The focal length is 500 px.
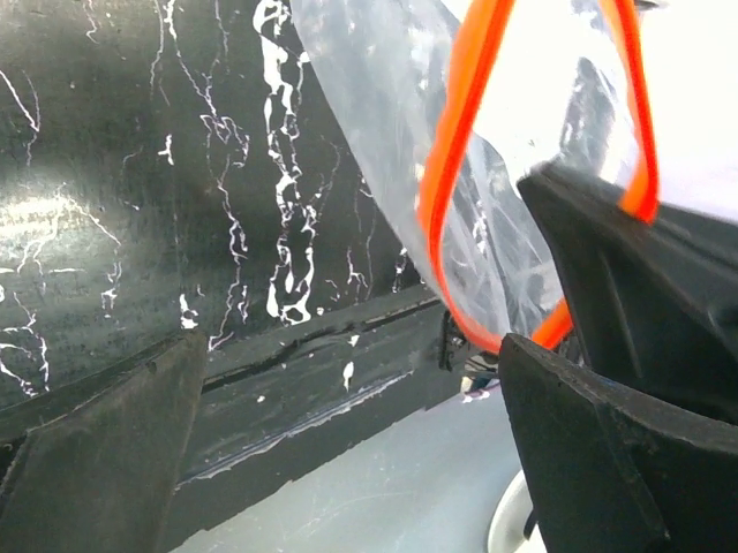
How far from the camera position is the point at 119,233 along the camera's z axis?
0.266 metres

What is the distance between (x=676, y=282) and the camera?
139mm

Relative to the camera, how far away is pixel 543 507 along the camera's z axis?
11.4 centimetres

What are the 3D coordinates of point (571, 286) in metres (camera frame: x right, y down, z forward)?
(0.072, 0.004, 0.179)

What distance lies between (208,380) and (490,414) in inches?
17.68

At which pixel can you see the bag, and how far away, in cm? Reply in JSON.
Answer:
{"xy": [397, 105], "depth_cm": 36.4}

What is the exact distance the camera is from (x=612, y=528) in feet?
0.274

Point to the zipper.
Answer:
(454,151)

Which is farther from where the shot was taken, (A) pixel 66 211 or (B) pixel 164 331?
(B) pixel 164 331

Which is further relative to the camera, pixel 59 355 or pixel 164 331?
pixel 164 331

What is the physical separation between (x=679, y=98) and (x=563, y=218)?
24.30 inches

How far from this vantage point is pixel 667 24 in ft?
2.098

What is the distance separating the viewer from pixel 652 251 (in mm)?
146

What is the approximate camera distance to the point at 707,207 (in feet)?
2.121

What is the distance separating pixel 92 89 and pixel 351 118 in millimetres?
169

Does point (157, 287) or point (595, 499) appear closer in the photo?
point (595, 499)

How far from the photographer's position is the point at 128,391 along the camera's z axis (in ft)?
0.320

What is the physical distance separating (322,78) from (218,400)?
233 mm

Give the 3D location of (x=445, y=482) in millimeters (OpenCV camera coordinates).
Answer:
(99, 267, 643)
